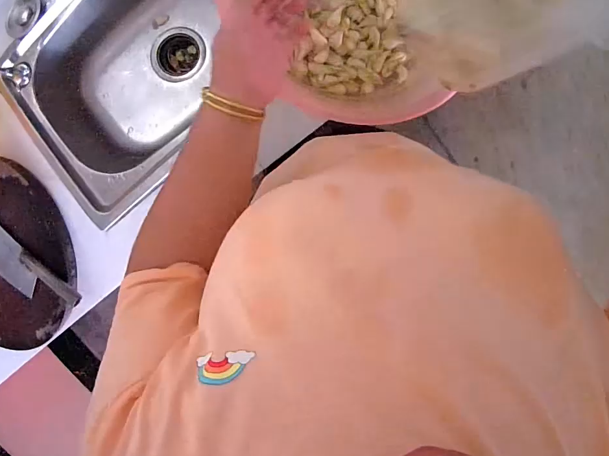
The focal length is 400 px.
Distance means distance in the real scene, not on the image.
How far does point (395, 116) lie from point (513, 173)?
1188 mm

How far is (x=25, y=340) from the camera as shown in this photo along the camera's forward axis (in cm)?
62.0

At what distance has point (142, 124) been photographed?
718mm

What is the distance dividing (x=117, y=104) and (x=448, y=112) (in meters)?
1.183

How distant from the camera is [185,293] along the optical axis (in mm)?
306

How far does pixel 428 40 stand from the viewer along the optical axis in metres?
0.229

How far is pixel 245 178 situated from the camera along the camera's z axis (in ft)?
1.236

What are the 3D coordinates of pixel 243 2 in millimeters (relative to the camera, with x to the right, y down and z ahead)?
(-57, -233, 359)

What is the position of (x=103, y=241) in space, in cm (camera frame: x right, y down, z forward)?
(-32.8, 2.5, 59.3)

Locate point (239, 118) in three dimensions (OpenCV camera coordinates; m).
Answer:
(-0.060, -0.103, 0.361)

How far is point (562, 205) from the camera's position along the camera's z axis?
1.288 meters

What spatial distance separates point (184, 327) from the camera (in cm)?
26.5

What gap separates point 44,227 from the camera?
55.1cm

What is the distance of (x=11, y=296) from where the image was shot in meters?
0.582

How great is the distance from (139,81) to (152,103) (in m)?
0.052
